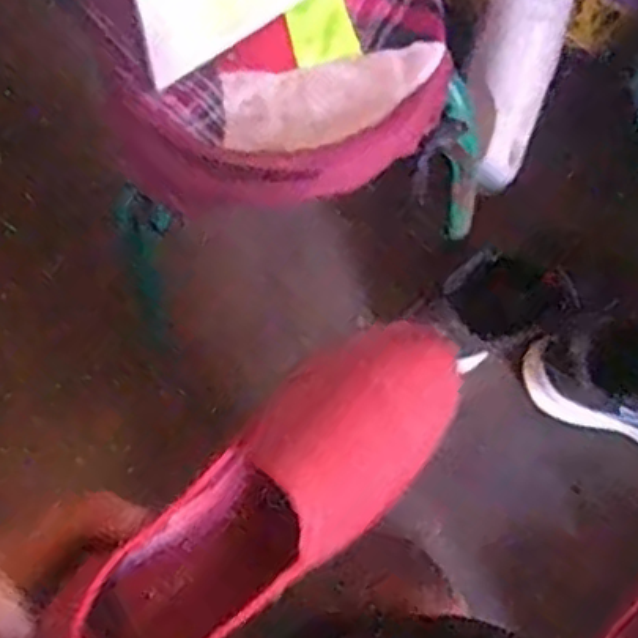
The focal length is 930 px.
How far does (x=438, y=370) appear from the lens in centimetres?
44.1

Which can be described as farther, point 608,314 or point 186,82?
point 608,314

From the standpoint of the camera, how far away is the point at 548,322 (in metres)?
0.91

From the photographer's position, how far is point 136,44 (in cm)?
64.5

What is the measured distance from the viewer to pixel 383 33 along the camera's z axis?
0.71 metres

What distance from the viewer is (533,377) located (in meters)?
0.91

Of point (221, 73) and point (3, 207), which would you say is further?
point (3, 207)

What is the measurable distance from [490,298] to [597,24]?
0.941 feet

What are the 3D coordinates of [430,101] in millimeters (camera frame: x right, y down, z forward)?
(84, -161, 715)

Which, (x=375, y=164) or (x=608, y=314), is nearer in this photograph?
(x=375, y=164)

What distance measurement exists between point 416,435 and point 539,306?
0.51 meters

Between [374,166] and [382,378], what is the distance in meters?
0.30

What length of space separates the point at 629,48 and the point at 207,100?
0.47m

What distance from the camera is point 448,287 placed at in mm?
929

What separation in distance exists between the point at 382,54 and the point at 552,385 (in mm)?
368

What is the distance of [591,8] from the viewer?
3.054 ft

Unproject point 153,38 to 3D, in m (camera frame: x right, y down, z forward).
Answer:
(-0.111, -0.187, 0.644)

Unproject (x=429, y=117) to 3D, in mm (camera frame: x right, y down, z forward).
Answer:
(83, -151, 720)

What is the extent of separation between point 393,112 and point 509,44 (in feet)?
0.65

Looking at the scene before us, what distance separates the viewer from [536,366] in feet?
2.99

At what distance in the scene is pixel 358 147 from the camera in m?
0.69
